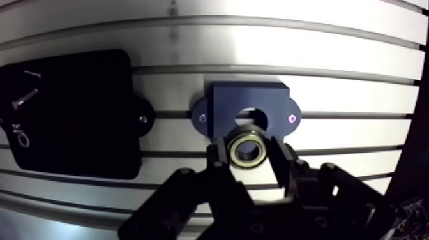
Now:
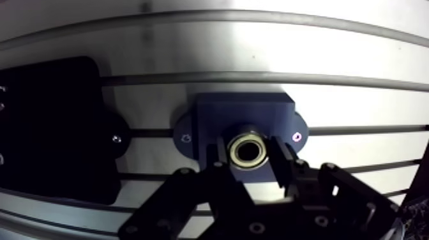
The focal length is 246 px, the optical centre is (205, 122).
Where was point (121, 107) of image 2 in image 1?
[148, 92]
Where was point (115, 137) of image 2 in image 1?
[141, 117]
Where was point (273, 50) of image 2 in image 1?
[272, 48]
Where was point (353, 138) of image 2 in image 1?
[340, 122]
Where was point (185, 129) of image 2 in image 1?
[202, 110]
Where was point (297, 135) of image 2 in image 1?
[292, 116]
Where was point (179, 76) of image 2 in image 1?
[197, 68]
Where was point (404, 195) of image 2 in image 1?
[389, 178]
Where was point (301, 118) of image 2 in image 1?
[295, 103]
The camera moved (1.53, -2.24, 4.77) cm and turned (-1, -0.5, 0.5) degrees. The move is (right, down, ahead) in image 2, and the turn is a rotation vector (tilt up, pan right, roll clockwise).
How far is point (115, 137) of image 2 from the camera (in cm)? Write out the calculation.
Same point in image 1: (141, 117)
Lens distortion: too large to triangulate
Depth by eye ≈ 20.8 cm
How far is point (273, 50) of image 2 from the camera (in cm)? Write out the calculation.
Same point in image 1: (272, 48)
Lens distortion: too large to triangulate
Depth by eye ≈ 18.3 cm
